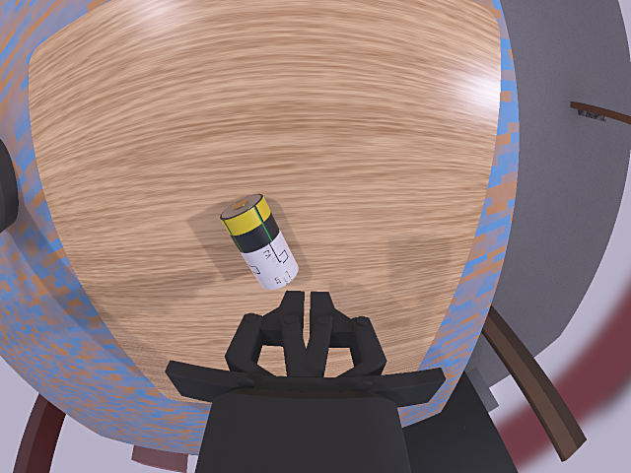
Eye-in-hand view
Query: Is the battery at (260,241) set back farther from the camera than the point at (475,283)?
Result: No.
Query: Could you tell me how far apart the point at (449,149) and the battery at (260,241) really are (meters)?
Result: ~0.131 m.
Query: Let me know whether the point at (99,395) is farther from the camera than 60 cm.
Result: No.
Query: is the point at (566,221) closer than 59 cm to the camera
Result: No.
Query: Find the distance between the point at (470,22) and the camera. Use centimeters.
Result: ~9.4 cm.
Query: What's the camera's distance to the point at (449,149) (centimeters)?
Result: ~13.8 cm.
